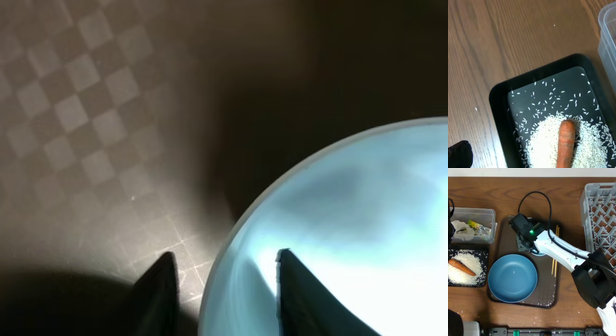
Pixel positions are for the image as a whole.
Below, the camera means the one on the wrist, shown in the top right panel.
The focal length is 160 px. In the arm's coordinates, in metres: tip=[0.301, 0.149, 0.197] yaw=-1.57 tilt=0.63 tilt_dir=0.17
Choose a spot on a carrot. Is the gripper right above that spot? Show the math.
Carrot: at (564, 152)
Going straight down, the gripper lands at: (560, 129)
Gap right in the picture: about 0.007 m
Gap up in the picture: about -0.037 m
Picture right, in the arm's axes = (cos(yaw), sin(yaw)) = (cos(-1.57), sin(-1.57)) = (0.001, -1.000)
Picture up, in the arm's axes = (-sin(yaw), cos(yaw)) = (1.000, 0.001)
Move = gap right * picture right + gap up * picture up = 0.007 * (0.001, -1.000) + (-0.037) * (1.000, 0.001) = (-0.037, -0.007) m
New position = tip + move = (0.301, 0.149) + (-0.037, -0.007) = (0.264, 0.142) m
Length of the move = sqrt((-0.037)^2 + (-0.007)^2) = 0.038 m
Lined up (within 0.02 m)? 0.038 >= 0.02, so no
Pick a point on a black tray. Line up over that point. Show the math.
Black tray: at (498, 96)
Going straight down, the gripper lands at: (560, 129)
Gap right in the picture: about -0.114 m
Gap up in the picture: about 0.057 m
Picture right, in the arm's axes = (cos(yaw), sin(yaw)) = (cos(-1.57), sin(-1.57)) = (0.001, -1.000)
Picture up, in the arm's axes = (-sin(yaw), cos(yaw)) = (1.000, 0.001)
Move = gap right * picture right + gap up * picture up = -0.114 * (0.001, -1.000) + 0.057 * (1.000, 0.001) = (0.057, 0.114) m
New position = tip + move = (0.301, 0.149) + (0.057, 0.114) = (0.358, 0.263) m
Length of the move = sqrt(0.057^2 + 0.114^2) = 0.127 m
Lined up already (within 0.02 m)? 0.127 >= 0.02, so no
